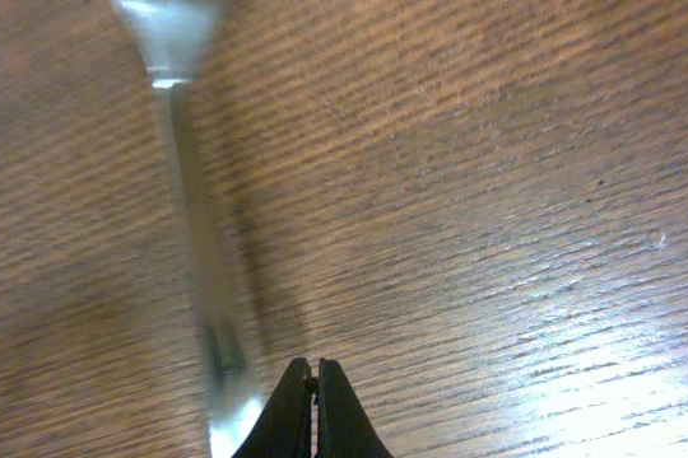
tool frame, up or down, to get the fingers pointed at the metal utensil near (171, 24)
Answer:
Up
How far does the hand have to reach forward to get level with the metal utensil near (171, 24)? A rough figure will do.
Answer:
Approximately 3 centimeters
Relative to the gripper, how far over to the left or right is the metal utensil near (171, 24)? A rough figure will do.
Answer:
3 centimeters left
